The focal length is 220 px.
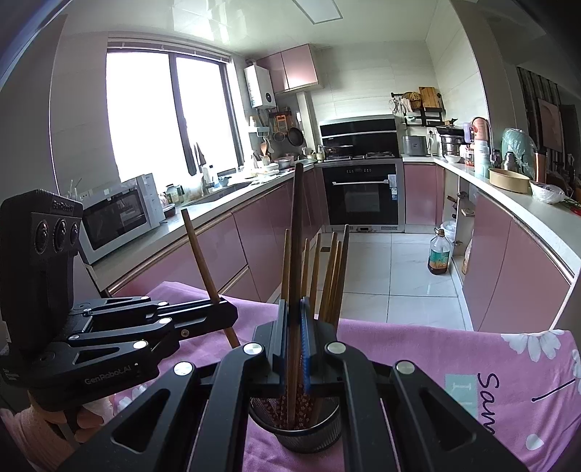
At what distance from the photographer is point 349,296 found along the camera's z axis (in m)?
1.487

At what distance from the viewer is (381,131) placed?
208.1 cm

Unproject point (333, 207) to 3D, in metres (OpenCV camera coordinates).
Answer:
(0.445, -0.464, 2.314)

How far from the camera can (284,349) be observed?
0.080m

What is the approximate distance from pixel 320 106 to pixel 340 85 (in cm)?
39.3

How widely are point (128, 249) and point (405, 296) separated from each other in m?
1.566

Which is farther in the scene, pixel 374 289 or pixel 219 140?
pixel 219 140

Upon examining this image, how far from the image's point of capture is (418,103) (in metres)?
1.771

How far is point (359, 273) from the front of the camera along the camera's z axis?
5.565 feet

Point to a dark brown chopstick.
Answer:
(296, 232)

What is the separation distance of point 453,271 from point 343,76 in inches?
94.41

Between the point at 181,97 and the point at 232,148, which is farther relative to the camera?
the point at 232,148

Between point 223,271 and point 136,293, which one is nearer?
point 136,293

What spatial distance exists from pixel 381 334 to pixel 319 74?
288.1 cm

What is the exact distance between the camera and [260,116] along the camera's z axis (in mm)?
2153

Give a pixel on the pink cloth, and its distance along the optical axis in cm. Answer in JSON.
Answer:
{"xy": [435, 359], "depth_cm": 22.8}

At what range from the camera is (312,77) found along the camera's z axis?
1924mm

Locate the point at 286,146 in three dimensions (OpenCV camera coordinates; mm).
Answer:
(-70, -1290, 2518)

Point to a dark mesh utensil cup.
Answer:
(296, 434)

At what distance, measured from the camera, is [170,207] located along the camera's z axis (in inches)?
40.60
